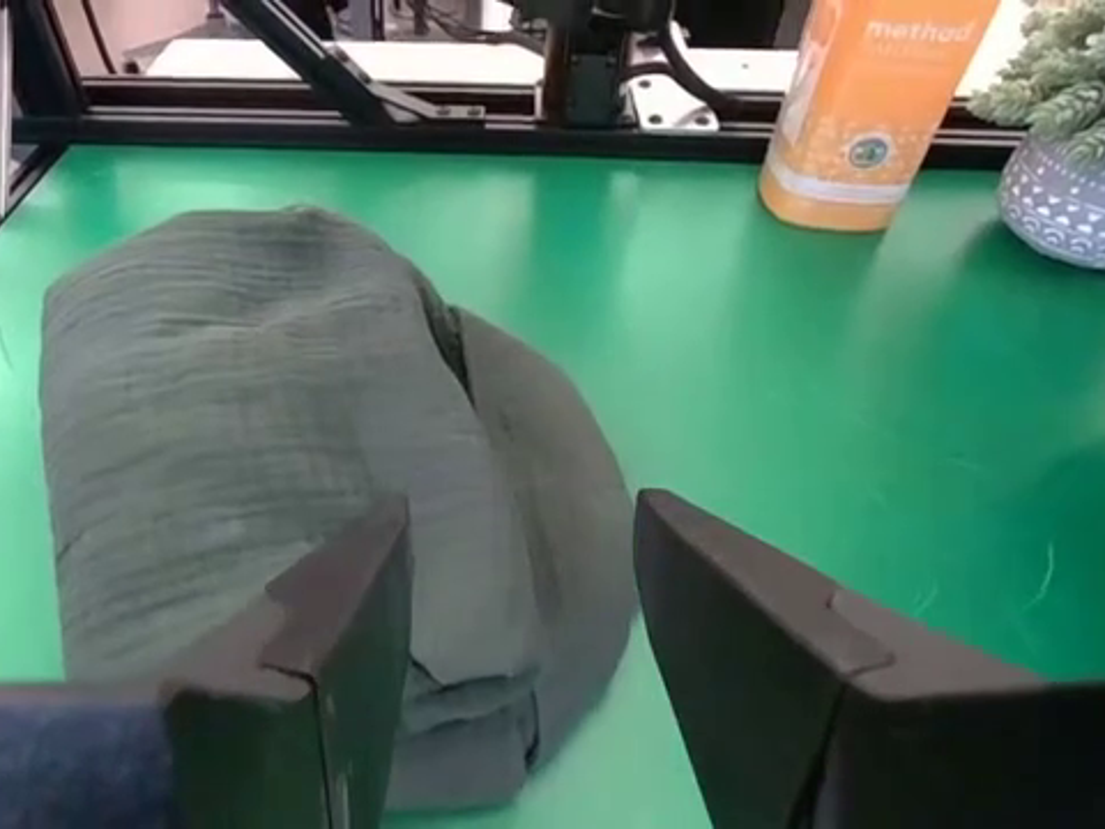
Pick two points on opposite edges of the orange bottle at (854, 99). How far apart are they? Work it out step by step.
Actual span: about 7.4 cm
Edge pixels: (793, 81), (937, 124)
Span in pixels = sqrt((937 - 793)^2 + (124 - 81)^2) = 150 px
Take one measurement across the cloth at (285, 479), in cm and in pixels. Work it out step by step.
Actual span: about 21.9 cm
Edge pixels: (42, 382), (629, 617)
Span in pixels = sqrt((629 - 42)^2 + (617 - 382)^2) = 632 px
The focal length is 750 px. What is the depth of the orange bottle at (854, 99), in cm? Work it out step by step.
Depth = focal length * actual span / span in pixels = 750 * 7.4 / 150 = 37.0 cm
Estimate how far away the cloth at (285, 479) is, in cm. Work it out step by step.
Depth = focal length * actual span / span in pixels = 750 * 21.9 / 632 = 26.0 cm
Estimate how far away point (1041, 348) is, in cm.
36.3
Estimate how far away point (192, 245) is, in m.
0.285
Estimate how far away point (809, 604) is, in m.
0.070
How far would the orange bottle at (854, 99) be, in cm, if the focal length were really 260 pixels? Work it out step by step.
Depth = focal length * actual span / span in pixels = 260 * 7.4 / 150 = 12.8 cm
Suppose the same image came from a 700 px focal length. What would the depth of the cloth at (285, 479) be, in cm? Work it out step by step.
Depth = focal length * actual span / span in pixels = 700 * 21.9 / 632 = 24.3 cm
